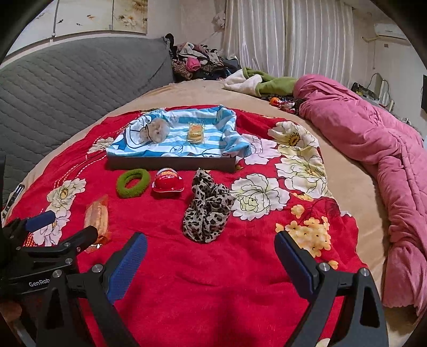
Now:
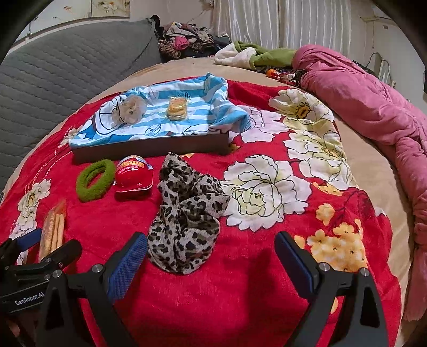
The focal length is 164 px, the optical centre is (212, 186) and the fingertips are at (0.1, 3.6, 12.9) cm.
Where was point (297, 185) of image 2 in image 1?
[280, 194]
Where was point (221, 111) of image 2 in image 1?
[230, 141]
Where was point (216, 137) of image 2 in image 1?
[227, 160]
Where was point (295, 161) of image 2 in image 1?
[282, 178]
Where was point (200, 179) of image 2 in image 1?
[217, 186]
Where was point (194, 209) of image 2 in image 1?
[215, 202]
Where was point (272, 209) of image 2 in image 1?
[263, 208]
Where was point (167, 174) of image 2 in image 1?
[198, 181]
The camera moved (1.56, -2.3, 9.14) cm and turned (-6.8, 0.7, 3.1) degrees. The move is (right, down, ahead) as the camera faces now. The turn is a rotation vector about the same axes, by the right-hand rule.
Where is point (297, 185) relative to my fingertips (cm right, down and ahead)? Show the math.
Match in image 1: (280, 194)
Lens distortion: too large to triangulate
Estimated depth: about 16.3 cm
Right of the camera: about 9.4 cm
Down from the camera: about -0.1 cm
From the fingertips = (right, down, depth) - fingertips = (9.4, -0.1, 16.3) - (0.1, 3.6, 12.9) = (9.3, -3.7, 3.4) cm
Would the fingertips close on that exact spot? no
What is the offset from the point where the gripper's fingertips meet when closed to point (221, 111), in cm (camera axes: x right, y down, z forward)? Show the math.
Match in image 1: (230, 141)
Lens distortion: small
Without the rotation = (230, 141) rotated by (6.8, -0.7, -3.1) degrees = (226, 118)
Shift in y = 118 - 111 = 7 px, too small to triangulate
Estimated depth: about 23.0 cm
Right of the camera: about 1.4 cm
Down from the camera: about -11.3 cm
From the fingertips = (right, down, depth) - fingertips = (1.4, -11.3, 23.0) - (0.1, 3.6, 12.9) = (1.3, -14.9, 10.1) cm
Would the fingertips close on that exact spot? no
